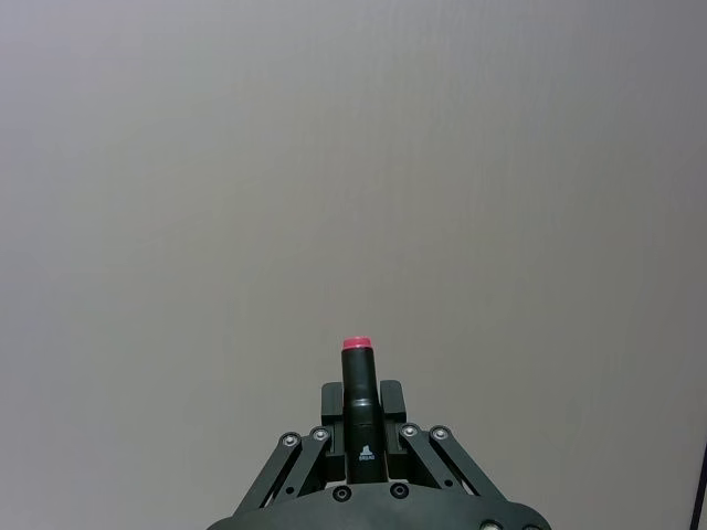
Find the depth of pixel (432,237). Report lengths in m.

Roughly 0.267 m.

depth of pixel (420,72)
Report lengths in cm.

Roughly 25.5 cm.

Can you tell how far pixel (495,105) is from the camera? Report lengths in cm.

Roughly 24.6 cm.

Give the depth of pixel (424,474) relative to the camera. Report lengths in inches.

Roughly 4.6 in.

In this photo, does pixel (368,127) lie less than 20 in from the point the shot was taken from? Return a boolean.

True

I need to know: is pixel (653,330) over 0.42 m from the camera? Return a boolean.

False

